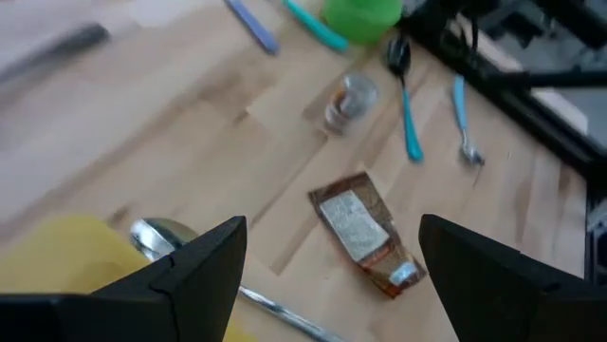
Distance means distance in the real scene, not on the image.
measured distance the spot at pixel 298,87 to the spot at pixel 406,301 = 25 cm
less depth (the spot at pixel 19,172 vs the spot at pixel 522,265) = the spot at pixel 522,265
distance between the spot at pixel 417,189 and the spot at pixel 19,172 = 36 cm
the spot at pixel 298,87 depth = 36 cm
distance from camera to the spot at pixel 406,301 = 29 cm
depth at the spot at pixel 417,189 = 35 cm
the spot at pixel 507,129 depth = 47 cm
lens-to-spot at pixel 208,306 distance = 8 cm
